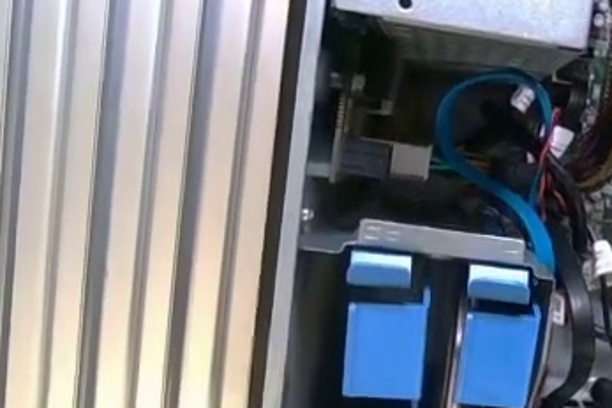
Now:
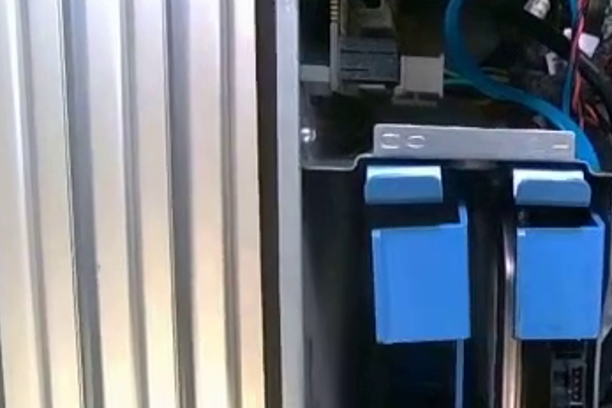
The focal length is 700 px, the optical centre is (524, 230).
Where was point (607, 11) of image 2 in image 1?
[588, 103]
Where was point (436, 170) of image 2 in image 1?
[408, 260]
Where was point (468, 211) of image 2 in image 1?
[431, 292]
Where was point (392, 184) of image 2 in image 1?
[370, 270]
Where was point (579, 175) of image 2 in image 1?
[524, 276]
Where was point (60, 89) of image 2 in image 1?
[94, 114]
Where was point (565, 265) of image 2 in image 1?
[503, 347]
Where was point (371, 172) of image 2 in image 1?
[354, 257]
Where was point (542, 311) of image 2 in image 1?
[480, 383]
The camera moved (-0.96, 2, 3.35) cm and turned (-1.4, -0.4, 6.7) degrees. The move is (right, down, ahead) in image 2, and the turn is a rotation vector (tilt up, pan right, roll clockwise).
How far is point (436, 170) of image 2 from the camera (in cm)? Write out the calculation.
Same point in image 1: (408, 260)
Lens distortion: small
Without the rotation = (408, 260) rotated by (1.4, 0.4, -6.7) degrees = (416, 256)
Shift in y = 256 − 170 = 86 px
Pixels from centre = 256 − 230 = 26 px
Depth = (focal length × move down − pixels from centre × move ahead) / shift = (700 × 2 − 26 × 3.35) / 86 = (1400 − 87.1) / 86 = 1312.9 / 86 = 15.3 cm
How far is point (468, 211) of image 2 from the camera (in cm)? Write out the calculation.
Same point in image 1: (431, 292)
Lens distortion: small
Without the rotation = (431, 292) rotated by (1.4, 0.4, -6.7) degrees = (443, 285)
Shift in y = 285 − 211 = 74 px
Pixels from centre = 285 − 230 = 55 px
Depth = (focal length × move down − pixels from centre × move ahead) / shift = (700 × 2 − 55 × 3.35) / 74 = (1400 − 184.25) / 74 = 1215.75 / 74 = 16.4 cm
